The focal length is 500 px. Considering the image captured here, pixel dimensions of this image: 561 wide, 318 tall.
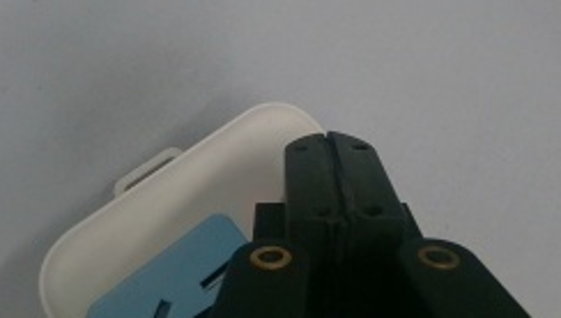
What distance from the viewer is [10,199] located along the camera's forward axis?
125 mm

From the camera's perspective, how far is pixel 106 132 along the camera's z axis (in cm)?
13.6

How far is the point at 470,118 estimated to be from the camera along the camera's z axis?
165 mm

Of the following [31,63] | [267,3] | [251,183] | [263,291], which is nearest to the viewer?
[263,291]

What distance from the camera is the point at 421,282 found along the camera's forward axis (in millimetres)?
67

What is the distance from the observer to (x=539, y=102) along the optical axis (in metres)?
0.174

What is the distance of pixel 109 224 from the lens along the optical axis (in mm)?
100

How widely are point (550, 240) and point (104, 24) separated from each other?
15.2 centimetres

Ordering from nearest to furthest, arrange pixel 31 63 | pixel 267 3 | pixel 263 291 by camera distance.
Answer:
pixel 263 291 < pixel 31 63 < pixel 267 3

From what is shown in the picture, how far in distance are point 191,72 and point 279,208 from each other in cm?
6.8

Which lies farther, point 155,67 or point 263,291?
point 155,67

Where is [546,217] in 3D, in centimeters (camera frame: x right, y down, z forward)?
(8.5, 1.9, 15.9)

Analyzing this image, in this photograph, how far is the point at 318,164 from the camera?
0.302ft

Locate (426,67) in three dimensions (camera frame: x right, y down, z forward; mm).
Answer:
(49, -31, 168)

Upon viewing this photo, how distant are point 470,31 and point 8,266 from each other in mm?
162

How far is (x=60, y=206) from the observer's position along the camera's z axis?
127 millimetres

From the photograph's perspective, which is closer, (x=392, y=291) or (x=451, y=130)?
(x=392, y=291)

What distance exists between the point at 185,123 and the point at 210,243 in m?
0.049

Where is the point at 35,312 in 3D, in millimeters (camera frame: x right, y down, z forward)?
(-58, 36, 118)

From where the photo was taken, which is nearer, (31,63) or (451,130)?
(31,63)

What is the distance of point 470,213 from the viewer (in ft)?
0.504

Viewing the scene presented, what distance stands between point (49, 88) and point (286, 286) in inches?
3.98

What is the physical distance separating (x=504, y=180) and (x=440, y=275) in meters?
0.105
